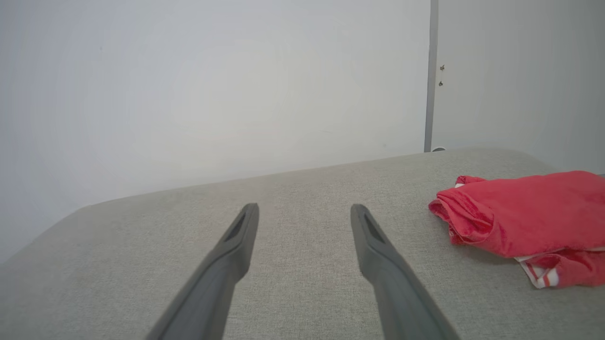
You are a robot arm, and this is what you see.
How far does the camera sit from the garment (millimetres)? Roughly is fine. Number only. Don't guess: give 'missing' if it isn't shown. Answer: 224
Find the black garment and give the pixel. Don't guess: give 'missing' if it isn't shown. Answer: missing
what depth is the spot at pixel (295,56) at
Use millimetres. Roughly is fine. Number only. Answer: 534
